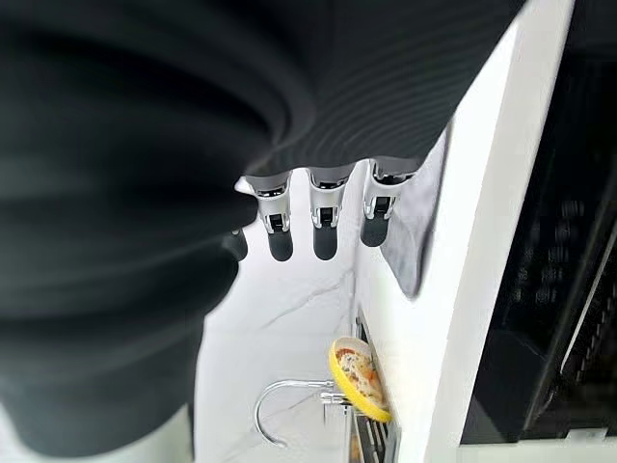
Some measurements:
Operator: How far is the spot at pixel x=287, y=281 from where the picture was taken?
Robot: 35.4 inches
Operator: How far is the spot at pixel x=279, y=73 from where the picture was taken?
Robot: 2.2 inches
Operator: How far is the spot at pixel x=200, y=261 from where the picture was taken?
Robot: 2.6 inches
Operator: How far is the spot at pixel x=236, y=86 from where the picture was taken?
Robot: 2.0 inches
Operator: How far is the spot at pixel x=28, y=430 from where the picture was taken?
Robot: 2.4 inches
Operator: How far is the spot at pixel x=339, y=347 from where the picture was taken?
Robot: 21.6 inches
